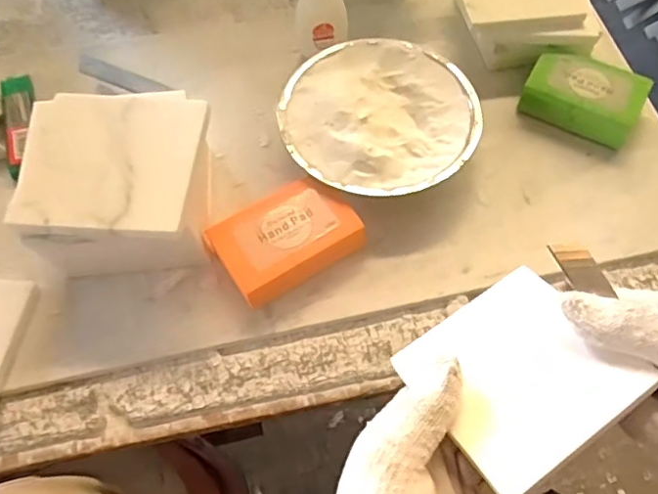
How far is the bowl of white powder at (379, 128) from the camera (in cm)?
44.9
